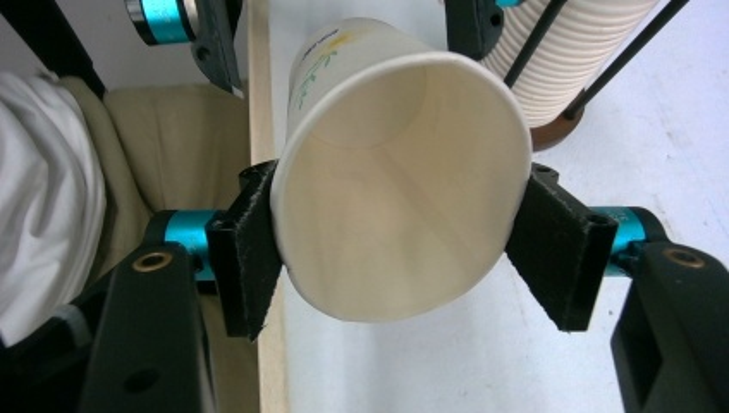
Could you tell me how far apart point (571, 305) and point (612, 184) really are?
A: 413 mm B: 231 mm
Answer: B
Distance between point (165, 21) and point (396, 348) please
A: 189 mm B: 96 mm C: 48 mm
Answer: A
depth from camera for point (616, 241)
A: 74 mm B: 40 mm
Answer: A
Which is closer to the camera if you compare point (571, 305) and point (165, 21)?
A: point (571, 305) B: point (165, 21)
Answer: A
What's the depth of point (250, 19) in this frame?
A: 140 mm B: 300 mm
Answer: B
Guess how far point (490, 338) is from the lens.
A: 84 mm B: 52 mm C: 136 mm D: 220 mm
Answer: D
